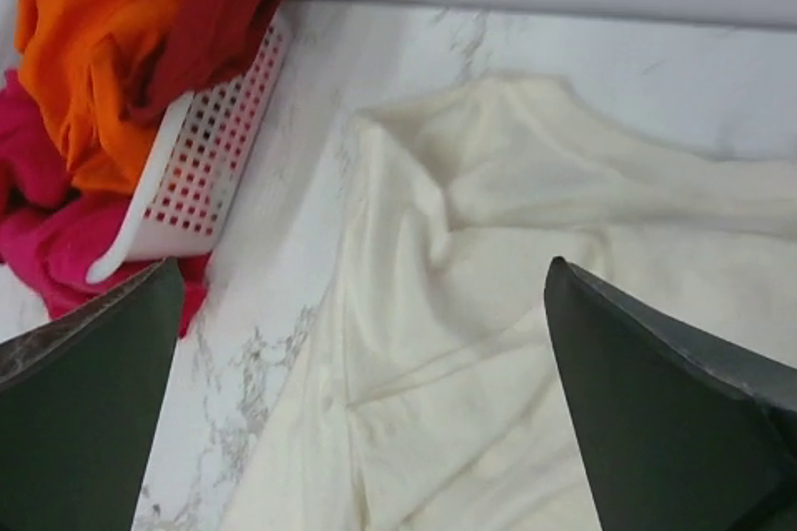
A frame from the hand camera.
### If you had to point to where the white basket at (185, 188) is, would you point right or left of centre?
Left.

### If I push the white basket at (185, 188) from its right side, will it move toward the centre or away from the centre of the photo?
Away from the centre.

